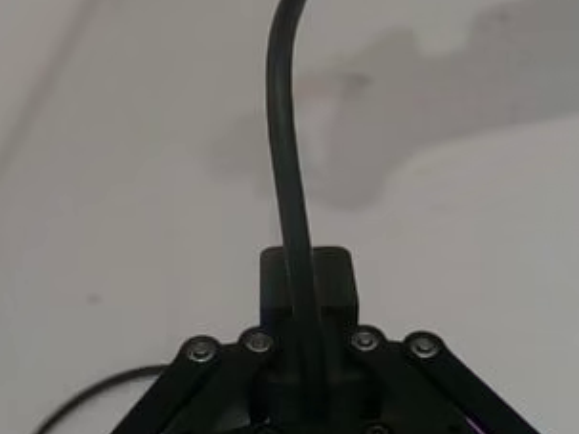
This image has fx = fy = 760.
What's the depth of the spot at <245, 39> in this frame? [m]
approximately 0.473 m
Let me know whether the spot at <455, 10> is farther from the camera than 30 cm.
yes
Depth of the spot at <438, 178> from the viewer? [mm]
approximately 329 mm
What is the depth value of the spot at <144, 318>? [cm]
approximately 38.9 cm
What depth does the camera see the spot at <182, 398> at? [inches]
approximately 5.3 in
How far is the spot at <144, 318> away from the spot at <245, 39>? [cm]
approximately 19.0 cm
